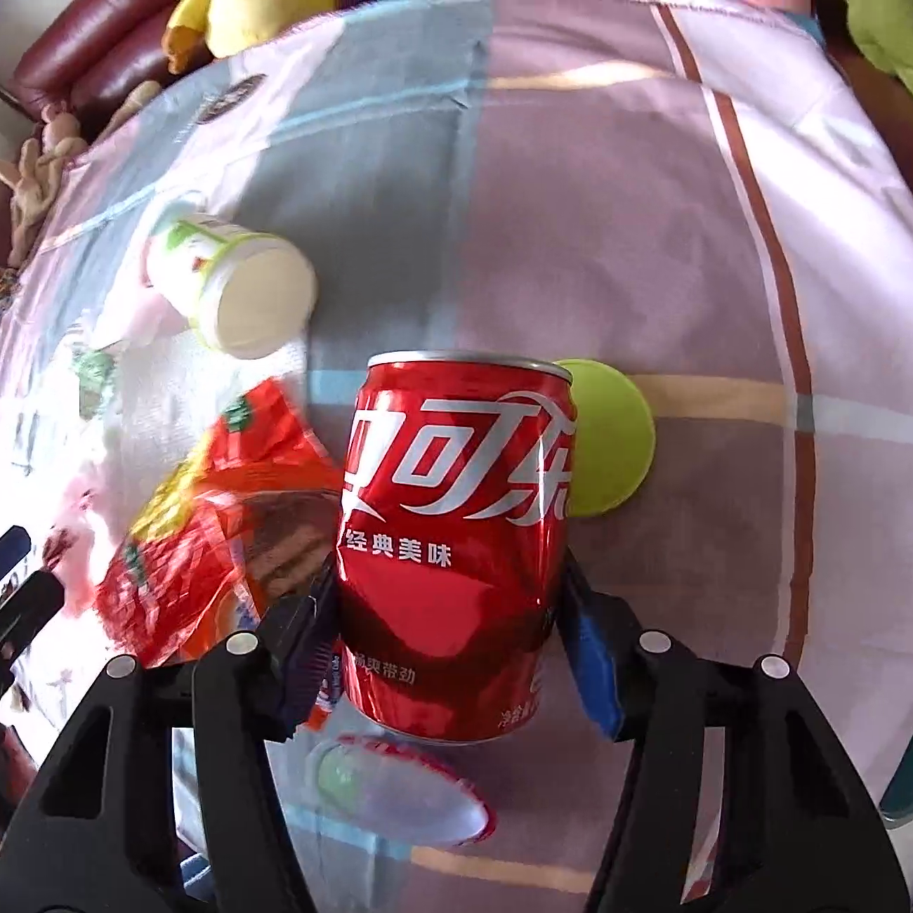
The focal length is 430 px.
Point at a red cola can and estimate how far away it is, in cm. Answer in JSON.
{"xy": [461, 442], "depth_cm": 8.7}
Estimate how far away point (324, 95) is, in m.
0.229
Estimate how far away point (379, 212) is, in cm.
18.9
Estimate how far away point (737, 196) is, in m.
0.145
